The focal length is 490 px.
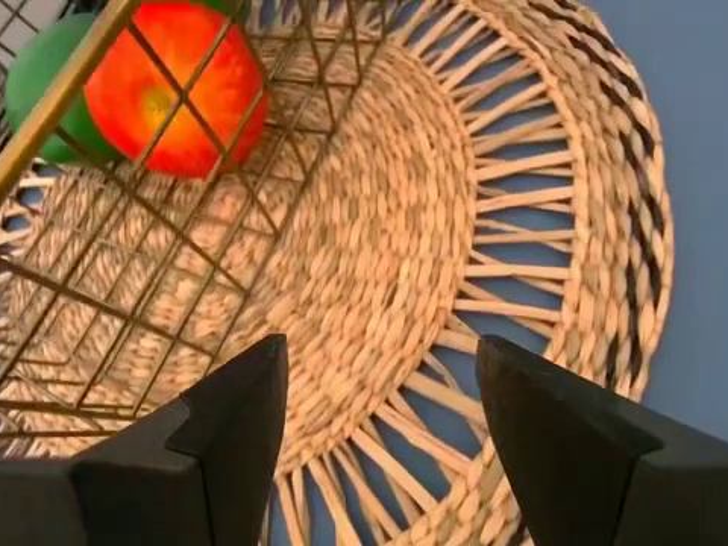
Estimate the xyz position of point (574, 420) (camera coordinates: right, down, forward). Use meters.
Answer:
(0.030, 0.021, 0.071)

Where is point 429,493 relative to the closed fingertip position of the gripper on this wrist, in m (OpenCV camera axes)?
(0.017, 0.051, 0.049)

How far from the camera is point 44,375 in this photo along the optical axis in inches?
8.99

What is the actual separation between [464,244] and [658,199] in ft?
0.22

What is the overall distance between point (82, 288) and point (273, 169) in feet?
0.38

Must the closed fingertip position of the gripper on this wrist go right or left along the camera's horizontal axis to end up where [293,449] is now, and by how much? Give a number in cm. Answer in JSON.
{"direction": "left", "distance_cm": 3.0}

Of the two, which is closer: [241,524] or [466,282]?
[241,524]

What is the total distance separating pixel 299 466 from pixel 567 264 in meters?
0.12

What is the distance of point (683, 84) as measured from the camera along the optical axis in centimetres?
19.3

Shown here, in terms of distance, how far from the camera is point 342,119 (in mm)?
234

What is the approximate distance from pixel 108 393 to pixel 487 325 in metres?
0.17

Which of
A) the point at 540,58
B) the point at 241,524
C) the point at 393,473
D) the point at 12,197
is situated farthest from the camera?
the point at 12,197

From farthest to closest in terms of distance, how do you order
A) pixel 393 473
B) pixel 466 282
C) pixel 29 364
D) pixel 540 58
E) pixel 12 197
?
pixel 12 197 → pixel 29 364 → pixel 540 58 → pixel 466 282 → pixel 393 473

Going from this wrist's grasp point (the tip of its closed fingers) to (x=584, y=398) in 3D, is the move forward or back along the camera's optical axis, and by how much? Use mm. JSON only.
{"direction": "back", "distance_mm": 35}

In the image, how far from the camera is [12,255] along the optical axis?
270 millimetres

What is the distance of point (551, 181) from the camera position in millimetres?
192

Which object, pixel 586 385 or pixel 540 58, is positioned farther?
pixel 540 58

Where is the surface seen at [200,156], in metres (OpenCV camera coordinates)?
(-0.070, -0.050, 0.207)

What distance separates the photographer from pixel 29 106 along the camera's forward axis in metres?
0.22

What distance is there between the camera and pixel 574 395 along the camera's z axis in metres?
0.08

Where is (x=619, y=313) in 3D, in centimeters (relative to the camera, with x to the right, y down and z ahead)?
(8.2, 1.3, 16.2)

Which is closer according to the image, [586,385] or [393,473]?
[586,385]

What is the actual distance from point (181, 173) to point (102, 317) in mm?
81

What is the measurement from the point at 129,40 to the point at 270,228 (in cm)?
9.3

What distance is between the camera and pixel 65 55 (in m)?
0.22

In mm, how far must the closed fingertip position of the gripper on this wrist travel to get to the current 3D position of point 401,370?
69

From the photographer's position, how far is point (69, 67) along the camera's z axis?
0.10 m
